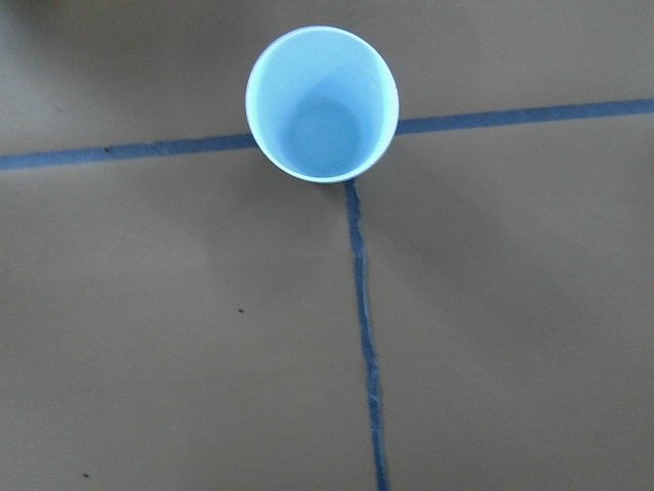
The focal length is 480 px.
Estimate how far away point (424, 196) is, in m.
0.322
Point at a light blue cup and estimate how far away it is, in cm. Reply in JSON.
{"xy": [321, 97], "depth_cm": 30.9}
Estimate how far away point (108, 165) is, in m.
0.321
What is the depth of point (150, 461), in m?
0.324
